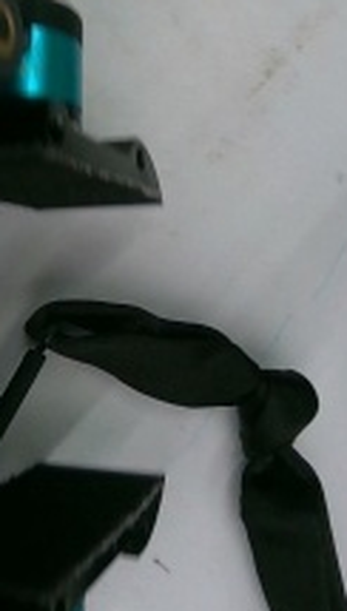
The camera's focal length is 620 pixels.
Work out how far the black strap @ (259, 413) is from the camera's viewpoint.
11.7 centimetres.
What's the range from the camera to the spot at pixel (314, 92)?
13.3 centimetres.
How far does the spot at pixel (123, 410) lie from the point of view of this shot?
11.5 centimetres.
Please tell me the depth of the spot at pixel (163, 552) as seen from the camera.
12.0 centimetres.
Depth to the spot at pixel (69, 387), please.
11.0 centimetres.
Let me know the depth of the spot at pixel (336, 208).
13.6 centimetres.
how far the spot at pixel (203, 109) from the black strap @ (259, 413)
6.0 centimetres.
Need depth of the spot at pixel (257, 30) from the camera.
12.6 centimetres.
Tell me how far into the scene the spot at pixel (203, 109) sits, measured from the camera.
12.0 centimetres.
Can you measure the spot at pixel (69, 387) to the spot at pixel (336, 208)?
7.0 centimetres.
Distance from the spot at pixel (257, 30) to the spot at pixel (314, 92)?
1.8 centimetres.
